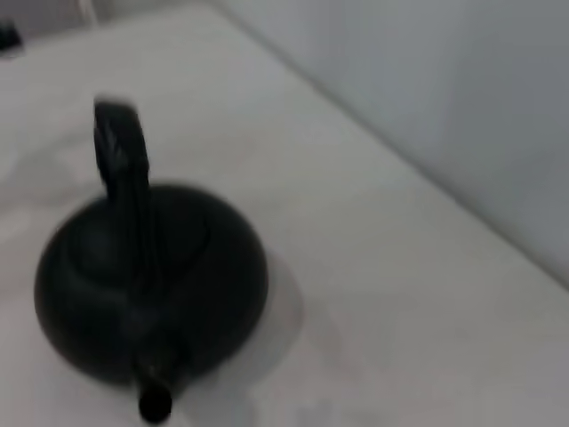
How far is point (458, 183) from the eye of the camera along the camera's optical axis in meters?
0.426

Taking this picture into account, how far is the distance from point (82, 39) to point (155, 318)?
518 millimetres

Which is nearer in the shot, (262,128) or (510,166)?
(510,166)

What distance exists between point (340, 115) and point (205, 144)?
0.433 ft

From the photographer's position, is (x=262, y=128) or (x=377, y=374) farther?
(x=262, y=128)

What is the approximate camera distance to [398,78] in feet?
1.421

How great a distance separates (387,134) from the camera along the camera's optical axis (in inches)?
18.97

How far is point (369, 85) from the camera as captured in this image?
47.1 centimetres

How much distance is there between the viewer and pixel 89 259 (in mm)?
280

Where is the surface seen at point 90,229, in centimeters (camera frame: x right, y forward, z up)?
(-10.5, 28.4, -0.8)

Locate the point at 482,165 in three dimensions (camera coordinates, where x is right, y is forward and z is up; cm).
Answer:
(14.1, 39.8, 3.7)

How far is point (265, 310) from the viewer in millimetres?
359

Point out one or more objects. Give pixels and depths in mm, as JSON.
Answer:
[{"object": "teapot", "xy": [152, 277], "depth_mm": 274}, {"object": "pale wall", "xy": [444, 99], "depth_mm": 401}]

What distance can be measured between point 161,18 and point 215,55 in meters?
0.137

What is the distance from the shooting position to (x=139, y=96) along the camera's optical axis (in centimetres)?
56.3

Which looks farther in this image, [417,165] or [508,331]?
[417,165]

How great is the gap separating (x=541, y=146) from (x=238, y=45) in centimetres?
39.4

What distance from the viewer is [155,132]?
1.690 feet
